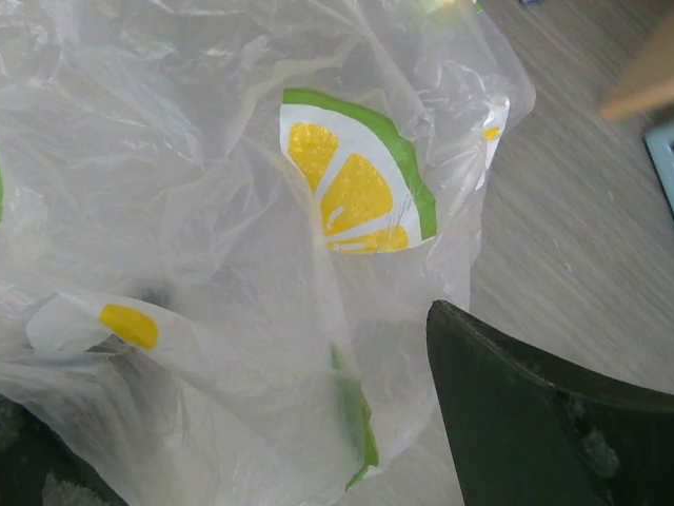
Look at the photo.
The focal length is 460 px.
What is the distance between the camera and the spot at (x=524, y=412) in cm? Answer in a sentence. From the lens, the spot at (x=524, y=412) is about 8.5 centimetres away.
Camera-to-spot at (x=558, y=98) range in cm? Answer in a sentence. The distance from the camera to the spot at (x=558, y=98) is 34.8 centimetres.
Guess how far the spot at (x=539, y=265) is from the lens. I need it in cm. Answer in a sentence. From where the picture was taken, the spot at (x=539, y=265) is about 34.4 centimetres away.
